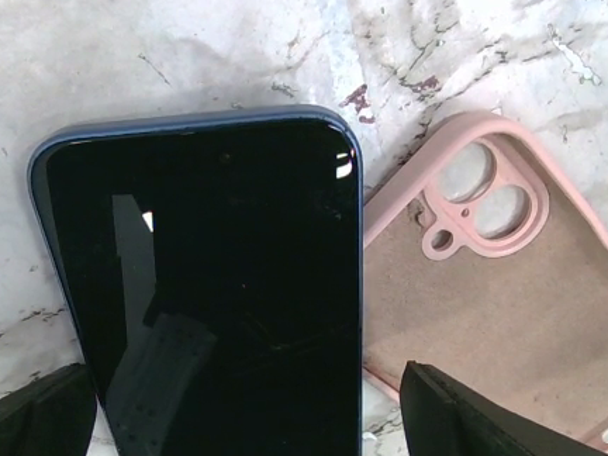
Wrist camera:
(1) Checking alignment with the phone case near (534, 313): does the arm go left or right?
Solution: Pretty sure it's right.
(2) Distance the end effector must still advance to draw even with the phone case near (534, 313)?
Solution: 0.031 meters in the pointing direction.
